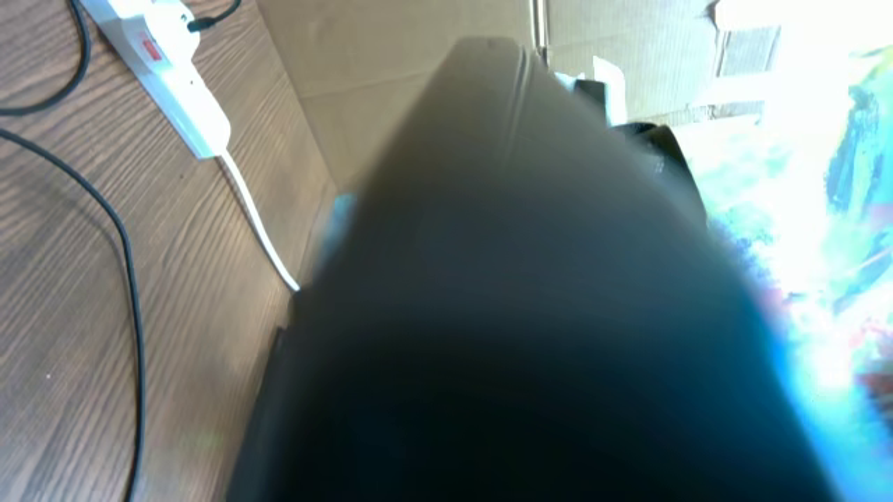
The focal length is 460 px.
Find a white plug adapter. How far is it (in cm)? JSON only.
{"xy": [154, 41], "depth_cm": 38.1}
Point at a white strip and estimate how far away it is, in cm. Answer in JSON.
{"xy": [225, 158], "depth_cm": 52.7}
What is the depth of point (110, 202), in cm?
36.5
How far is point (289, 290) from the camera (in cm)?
65.2
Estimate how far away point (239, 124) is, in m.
0.59
